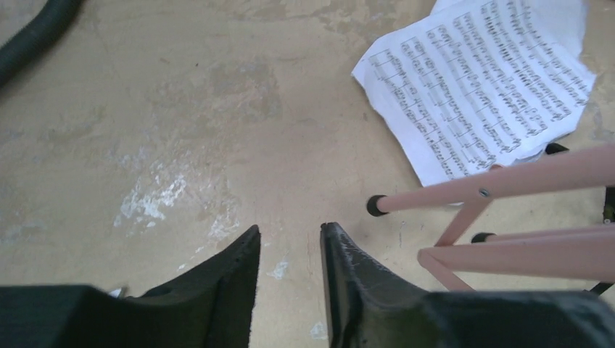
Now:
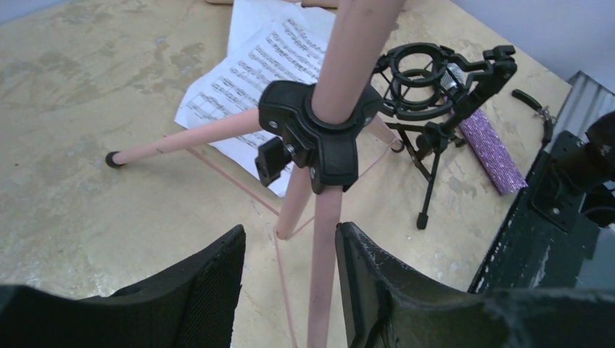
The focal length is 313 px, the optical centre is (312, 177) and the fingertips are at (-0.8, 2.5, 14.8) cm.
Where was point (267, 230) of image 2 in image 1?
[402, 230]
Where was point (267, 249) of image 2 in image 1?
[392, 248]
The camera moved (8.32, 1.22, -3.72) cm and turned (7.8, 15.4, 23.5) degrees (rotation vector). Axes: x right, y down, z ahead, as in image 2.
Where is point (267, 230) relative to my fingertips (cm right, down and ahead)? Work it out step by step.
In image 1: (402, 230)
Lens distortion: small
With the camera's turn undone = (402, 230) rotated by (-7.8, -15.4, -23.5) degrees = (340, 247)
Parallax in x = 340 - 267 = 73 px
Pixels from centre = 340 - 312 = 28 px
Depth = (focal length * move right - pixels from centre * move ahead) / parallax = (313 * 8.32 - 28 * (-3.72)) / 73 = (2604.16 - (-104.16)) / 73 = 2708.32 / 73 = 37.1 cm
Right of the camera ≈ -5.2 cm
Down from the camera ≈ 6.4 cm
From the fingertips = (right, down, depth) - fingertips = (-5.2, 6.4, 37.1) - (-0.8, 2.5, 14.8) = (-4.4, 3.9, 22.3) cm
Is that point where the fingertips would close? no
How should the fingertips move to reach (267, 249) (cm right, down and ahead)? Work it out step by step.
In image 1: (392, 248)
Lens distortion: small
With the camera's turn undone = (392, 248) rotated by (-7.8, -15.4, -23.5) degrees = (339, 268)
Parallax in x = 339 - 267 = 72 px
Pixels from centre = 339 - 312 = 27 px
Depth = (focal length * move right - pixels from centre * move ahead) / parallax = (313 * 8.32 - 27 * (-3.72)) / 72 = (2604.16 - (-100.44)) / 72 = 2704.6 / 72 = 37.6 cm
Right of the camera = (x - centre x) * depth / focal length = (267 - 312) * 37.6 / 313 = -5.4 cm
Down from the camera = (y - centre y) * depth / focal length = (249 - 177) * 37.6 / 313 = 8.6 cm
From the fingertips = (right, down, depth) - fingertips = (-5.4, 8.6, 37.6) - (-0.8, 2.5, 14.8) = (-4.6, 6.1, 22.8) cm
Is that point where the fingertips would close? no
